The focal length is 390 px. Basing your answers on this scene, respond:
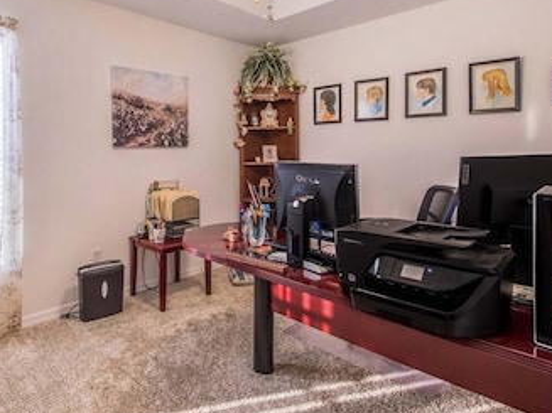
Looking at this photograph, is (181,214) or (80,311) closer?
(80,311)

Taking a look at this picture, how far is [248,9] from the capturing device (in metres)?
3.16

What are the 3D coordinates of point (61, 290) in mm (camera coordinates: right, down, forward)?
(-1681, 638, 2956)

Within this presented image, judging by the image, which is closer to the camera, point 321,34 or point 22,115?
point 22,115

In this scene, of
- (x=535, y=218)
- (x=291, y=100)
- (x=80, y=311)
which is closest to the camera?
(x=535, y=218)

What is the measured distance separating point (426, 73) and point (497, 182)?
1.71 metres

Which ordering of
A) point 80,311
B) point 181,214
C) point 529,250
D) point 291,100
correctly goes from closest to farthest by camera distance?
point 529,250 < point 80,311 < point 181,214 < point 291,100

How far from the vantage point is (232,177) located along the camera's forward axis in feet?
14.1

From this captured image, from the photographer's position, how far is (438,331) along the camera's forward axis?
49.1 inches

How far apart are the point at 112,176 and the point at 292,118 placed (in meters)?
1.98

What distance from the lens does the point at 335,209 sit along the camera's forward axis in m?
1.78

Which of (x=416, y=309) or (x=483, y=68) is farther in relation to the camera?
(x=483, y=68)

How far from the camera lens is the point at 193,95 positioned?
3.73 metres

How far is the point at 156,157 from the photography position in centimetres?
352

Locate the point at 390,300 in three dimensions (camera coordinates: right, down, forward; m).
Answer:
(0.34, 0.28, 1.34)

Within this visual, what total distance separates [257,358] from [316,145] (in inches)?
92.7

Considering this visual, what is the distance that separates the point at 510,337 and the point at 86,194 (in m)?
2.88

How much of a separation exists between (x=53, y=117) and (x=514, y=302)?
2958 millimetres

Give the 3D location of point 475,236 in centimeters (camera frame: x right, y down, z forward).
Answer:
(65, 8, 144)

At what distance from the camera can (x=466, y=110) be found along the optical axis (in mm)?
3181

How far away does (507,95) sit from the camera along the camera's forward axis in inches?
118

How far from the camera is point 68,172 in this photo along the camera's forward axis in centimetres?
290

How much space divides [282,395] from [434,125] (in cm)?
237
